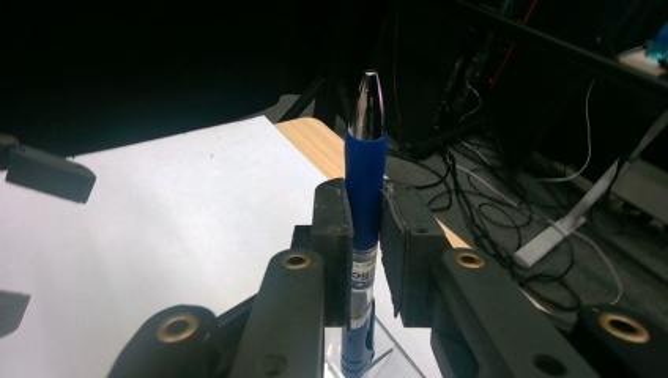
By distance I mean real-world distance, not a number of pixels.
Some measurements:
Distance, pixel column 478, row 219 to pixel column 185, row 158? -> 1234 mm
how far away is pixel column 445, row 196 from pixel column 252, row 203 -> 1210 mm
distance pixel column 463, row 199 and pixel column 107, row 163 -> 1341 mm
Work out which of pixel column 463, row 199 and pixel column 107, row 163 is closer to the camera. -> pixel column 107, row 163
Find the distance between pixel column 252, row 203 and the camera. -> 378 mm
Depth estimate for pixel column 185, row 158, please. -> 415 mm
